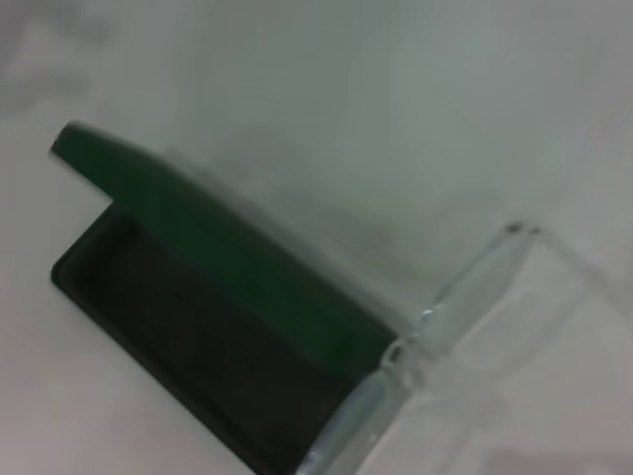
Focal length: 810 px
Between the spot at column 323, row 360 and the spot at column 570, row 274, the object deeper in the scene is the spot at column 570, row 274.
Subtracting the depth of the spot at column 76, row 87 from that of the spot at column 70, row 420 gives -0.073 metres.
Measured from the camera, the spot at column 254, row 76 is 0.413 metres away.
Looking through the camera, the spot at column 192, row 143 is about 0.405 metres away.
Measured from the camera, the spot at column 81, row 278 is 0.384 metres away.
